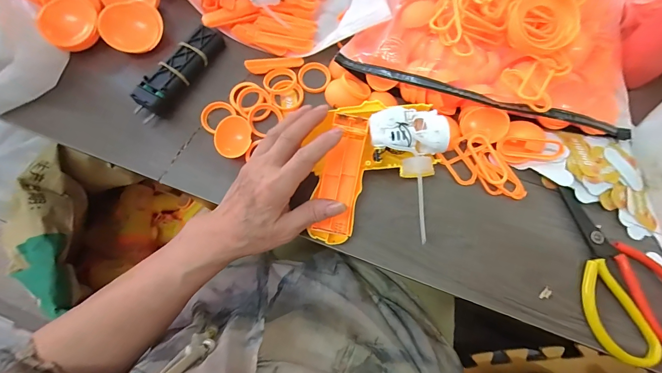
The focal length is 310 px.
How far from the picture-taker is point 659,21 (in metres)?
0.296

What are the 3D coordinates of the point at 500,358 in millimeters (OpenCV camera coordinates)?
(277, 282, 508)

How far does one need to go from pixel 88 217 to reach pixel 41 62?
1.351 ft

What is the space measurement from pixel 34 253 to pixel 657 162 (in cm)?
74.4

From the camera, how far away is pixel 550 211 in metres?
0.304

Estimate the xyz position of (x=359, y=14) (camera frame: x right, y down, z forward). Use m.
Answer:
(0.030, -0.177, 0.321)

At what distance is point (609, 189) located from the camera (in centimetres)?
30.4

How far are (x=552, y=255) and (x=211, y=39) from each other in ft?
1.337

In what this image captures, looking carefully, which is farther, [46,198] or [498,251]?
[46,198]

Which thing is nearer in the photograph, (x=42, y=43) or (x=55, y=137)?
(x=42, y=43)

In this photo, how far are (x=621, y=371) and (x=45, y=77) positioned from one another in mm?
899

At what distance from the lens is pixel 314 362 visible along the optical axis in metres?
0.270

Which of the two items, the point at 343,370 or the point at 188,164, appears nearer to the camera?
the point at 343,370

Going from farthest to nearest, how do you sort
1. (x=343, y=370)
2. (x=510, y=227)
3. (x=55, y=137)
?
(x=55, y=137)
(x=510, y=227)
(x=343, y=370)

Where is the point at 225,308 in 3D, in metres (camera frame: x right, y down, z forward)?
(-0.114, 0.132, 0.336)

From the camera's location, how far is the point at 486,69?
313 mm

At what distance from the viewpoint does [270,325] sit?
27.6 centimetres

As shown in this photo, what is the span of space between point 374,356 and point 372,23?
13.03 inches

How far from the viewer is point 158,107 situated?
1.014ft

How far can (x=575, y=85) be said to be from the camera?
30.3 cm

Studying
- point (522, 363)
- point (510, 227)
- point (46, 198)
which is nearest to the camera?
point (510, 227)

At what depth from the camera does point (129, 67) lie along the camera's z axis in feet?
1.137

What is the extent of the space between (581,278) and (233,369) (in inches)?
12.21
